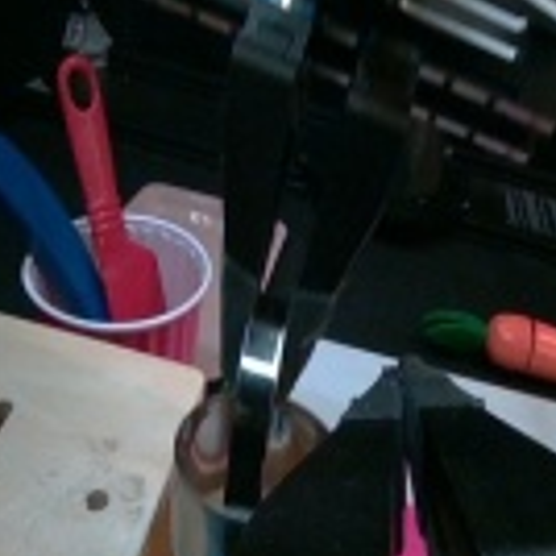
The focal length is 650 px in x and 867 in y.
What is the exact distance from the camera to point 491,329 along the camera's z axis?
21.02 inches

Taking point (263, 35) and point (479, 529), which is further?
point (263, 35)

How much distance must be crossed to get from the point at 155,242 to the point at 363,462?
0.336m

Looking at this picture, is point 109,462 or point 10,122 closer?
point 109,462

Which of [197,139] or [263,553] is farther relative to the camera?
[197,139]

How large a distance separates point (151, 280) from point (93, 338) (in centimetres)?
6.3

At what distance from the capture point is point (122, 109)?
2.736 feet

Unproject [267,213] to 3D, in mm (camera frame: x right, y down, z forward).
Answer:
(-3, -16, 214)

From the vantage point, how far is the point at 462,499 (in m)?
0.085

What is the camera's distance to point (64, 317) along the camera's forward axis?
34.6cm

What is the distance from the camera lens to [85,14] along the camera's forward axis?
0.922 metres

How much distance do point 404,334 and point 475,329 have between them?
2.50 inches

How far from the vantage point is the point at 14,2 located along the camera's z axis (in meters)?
0.789

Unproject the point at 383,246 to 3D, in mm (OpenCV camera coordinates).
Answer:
(112, -25, 676)

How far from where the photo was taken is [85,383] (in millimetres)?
300

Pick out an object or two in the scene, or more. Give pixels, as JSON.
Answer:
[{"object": "cutter", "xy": [263, 371]}]

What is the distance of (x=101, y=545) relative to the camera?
0.244 meters

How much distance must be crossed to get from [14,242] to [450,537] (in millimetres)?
569
